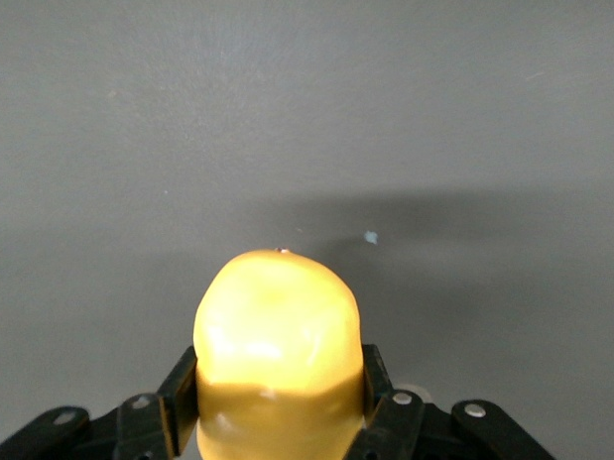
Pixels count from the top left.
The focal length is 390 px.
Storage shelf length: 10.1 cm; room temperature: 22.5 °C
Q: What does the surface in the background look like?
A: It is a plain, smooth grey surface with a soft shadow and a few small specks on it.
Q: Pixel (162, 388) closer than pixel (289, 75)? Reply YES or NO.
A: YES
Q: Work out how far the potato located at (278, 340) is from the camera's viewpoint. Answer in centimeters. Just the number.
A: 12.4
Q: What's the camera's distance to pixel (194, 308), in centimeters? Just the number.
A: 24.2
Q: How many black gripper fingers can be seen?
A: There are two black gripper fingers, one on each side.
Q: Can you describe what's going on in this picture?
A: A smooth, rounded yellow object sits between two black gripper fingers at the bottom of the view. It is brightly lit on top and darker lower down. Behind it is a plain grey surface with a shadow and a small pale speck.
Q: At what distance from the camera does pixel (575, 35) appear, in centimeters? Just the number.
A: 20.2
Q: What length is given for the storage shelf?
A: The storage shelf's length is given as 10.1 cm.
